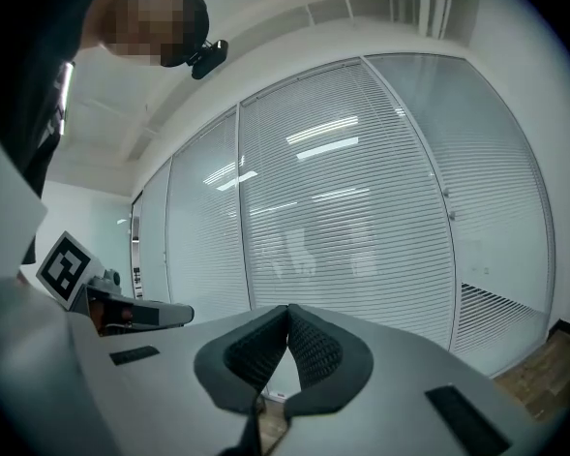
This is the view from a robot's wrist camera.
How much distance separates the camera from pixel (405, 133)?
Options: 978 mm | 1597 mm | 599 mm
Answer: 599 mm
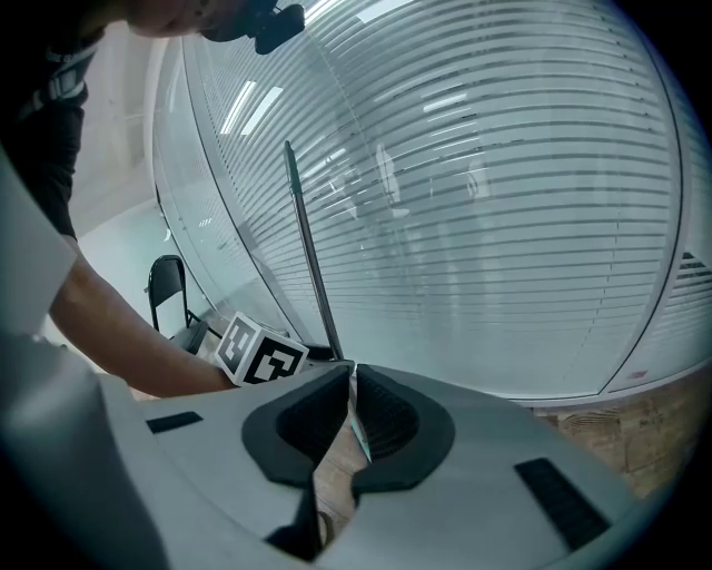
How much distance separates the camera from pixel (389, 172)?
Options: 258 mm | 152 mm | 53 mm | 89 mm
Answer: 258 mm
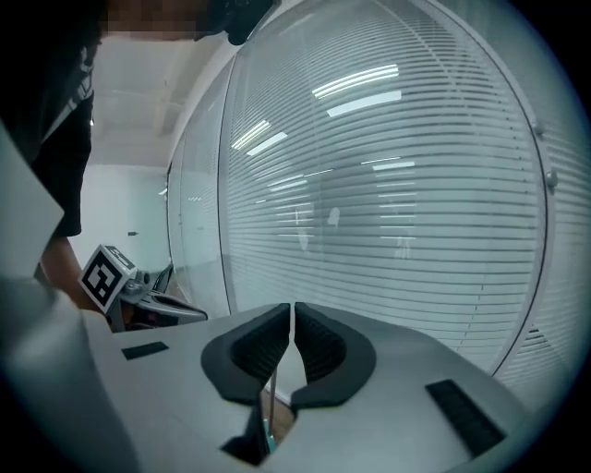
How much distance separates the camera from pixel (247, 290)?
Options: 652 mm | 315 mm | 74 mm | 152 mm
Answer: 652 mm
